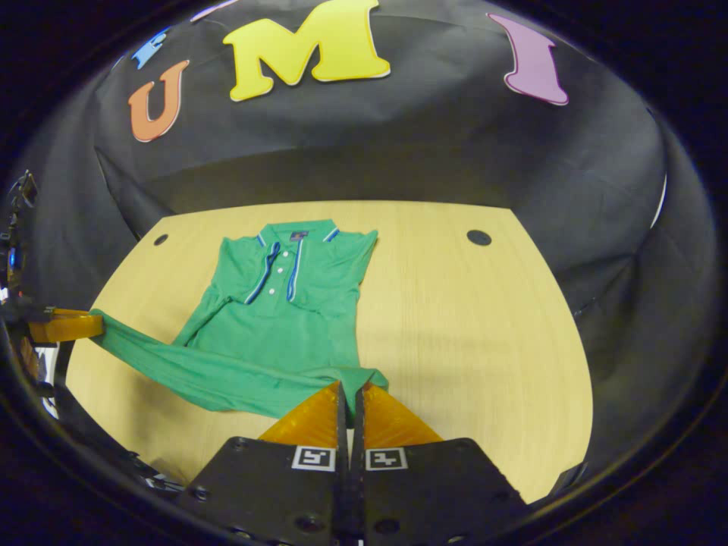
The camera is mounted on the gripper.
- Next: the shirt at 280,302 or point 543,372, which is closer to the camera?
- Point 543,372, it seems.
